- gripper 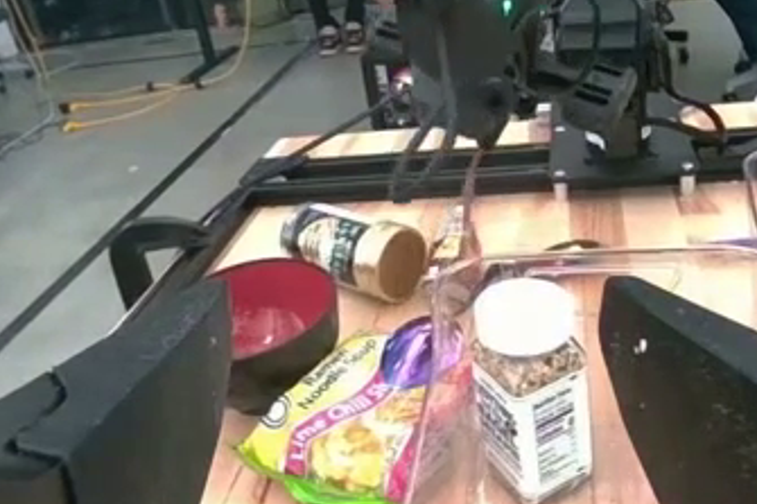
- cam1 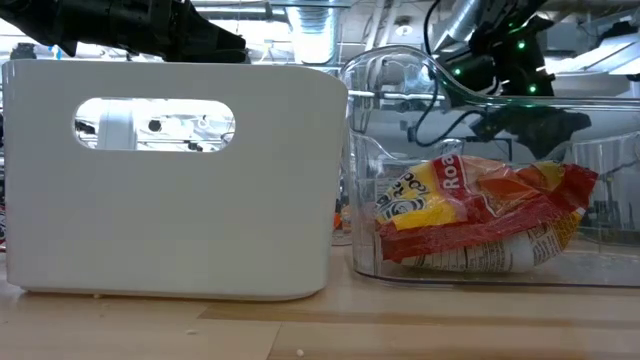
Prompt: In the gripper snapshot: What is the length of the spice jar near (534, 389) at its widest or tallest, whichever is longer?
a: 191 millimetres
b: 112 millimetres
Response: b

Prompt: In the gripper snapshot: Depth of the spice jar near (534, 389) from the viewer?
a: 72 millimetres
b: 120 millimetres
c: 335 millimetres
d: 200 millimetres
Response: c

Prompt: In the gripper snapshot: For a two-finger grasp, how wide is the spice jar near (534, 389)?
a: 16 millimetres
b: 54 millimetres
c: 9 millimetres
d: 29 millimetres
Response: b

